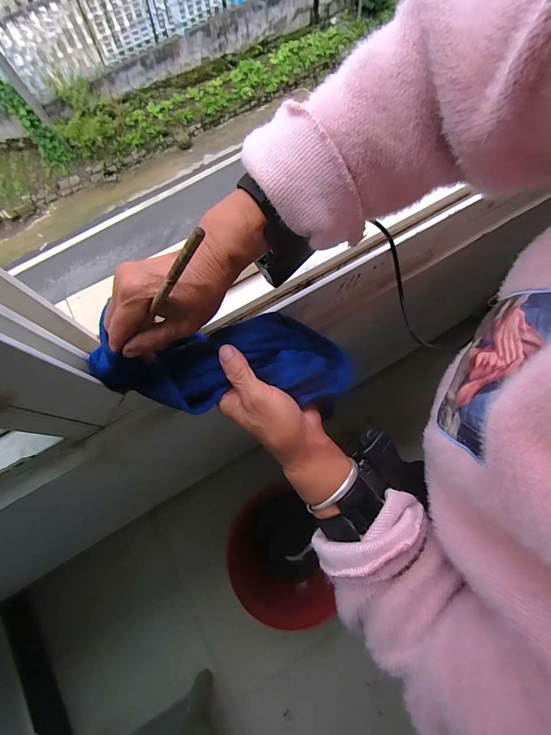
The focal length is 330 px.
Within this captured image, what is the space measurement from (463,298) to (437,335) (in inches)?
5.67

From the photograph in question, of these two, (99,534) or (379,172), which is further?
(99,534)

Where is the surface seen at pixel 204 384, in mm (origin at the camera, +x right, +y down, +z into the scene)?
(-63, 15, 295)

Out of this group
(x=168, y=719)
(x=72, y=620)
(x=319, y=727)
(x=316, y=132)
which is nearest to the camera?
(x=316, y=132)

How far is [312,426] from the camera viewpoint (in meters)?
0.290

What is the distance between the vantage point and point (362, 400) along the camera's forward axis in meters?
1.151

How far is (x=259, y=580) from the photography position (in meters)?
0.799

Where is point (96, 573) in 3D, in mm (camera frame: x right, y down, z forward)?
(-622, 718, 1158)

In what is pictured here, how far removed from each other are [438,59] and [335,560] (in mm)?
342

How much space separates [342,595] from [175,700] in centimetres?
99.7

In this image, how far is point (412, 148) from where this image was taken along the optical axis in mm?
217

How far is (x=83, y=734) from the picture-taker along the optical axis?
0.924m

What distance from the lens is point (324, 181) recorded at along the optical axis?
23.0 centimetres

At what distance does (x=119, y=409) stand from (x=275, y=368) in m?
0.202

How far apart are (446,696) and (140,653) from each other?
3.800 feet

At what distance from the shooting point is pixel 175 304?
25.2cm

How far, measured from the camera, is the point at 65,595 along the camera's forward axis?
114.0 centimetres

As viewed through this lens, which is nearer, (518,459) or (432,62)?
(518,459)

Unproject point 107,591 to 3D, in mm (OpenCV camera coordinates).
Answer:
(-572, 764, 1132)

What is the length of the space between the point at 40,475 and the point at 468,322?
1.279 meters

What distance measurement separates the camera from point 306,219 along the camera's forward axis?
237 millimetres

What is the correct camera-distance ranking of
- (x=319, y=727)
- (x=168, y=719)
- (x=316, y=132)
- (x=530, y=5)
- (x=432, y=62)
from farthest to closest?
(x=319, y=727) > (x=168, y=719) > (x=316, y=132) > (x=432, y=62) > (x=530, y=5)

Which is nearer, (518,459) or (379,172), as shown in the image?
(518,459)
